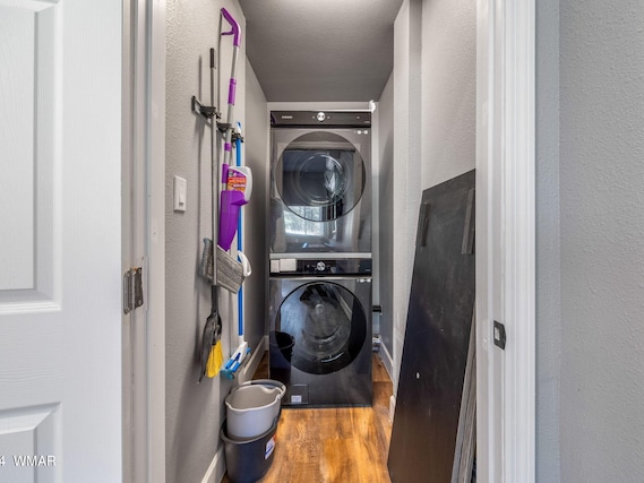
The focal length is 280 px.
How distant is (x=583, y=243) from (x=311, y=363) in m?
1.75

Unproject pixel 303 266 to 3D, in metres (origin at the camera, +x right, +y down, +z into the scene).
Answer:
(-0.12, 0.18, 2.01)

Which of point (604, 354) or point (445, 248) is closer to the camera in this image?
point (604, 354)

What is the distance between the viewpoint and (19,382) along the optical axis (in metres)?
0.59

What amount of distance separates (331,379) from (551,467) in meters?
1.50

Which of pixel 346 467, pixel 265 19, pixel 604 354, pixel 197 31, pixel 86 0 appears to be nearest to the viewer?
pixel 604 354

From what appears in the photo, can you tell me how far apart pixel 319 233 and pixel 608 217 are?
5.39 feet

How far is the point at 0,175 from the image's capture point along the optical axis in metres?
0.59

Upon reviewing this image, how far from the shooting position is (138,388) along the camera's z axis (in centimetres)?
69

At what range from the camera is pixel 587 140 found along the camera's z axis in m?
0.55

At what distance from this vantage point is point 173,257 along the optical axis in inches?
37.5

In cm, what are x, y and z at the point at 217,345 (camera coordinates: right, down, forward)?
(-43, 43, 119)

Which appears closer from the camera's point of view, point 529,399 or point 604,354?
point 604,354

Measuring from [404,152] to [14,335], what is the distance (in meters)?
1.72

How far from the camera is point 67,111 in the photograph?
61 cm

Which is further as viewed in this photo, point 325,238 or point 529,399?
point 325,238

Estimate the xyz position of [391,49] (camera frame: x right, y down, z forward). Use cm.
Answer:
(50, -138, 204)

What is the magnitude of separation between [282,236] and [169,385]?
49.6 inches

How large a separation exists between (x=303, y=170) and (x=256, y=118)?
0.73 meters

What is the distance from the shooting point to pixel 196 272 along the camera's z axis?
1.14 metres

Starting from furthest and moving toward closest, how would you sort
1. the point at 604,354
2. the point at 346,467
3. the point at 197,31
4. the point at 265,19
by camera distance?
1. the point at 265,19
2. the point at 346,467
3. the point at 197,31
4. the point at 604,354

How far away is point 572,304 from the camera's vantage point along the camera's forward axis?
59cm

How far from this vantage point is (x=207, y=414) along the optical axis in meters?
1.24
